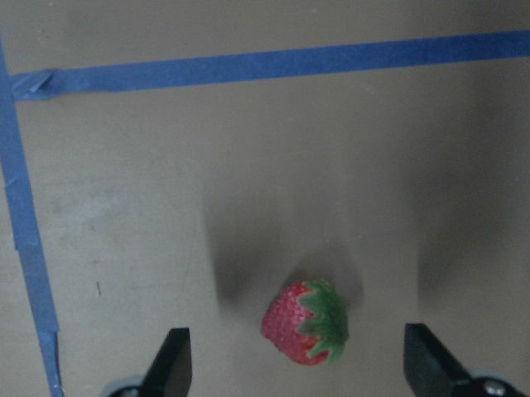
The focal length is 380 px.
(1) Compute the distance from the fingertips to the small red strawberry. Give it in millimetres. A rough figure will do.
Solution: Around 20 mm.
